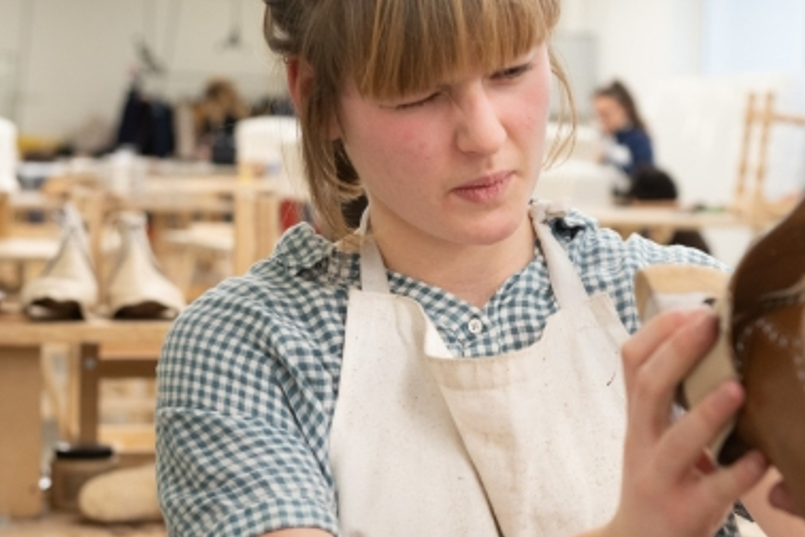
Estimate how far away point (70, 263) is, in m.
2.695
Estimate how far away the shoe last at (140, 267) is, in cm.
277.7
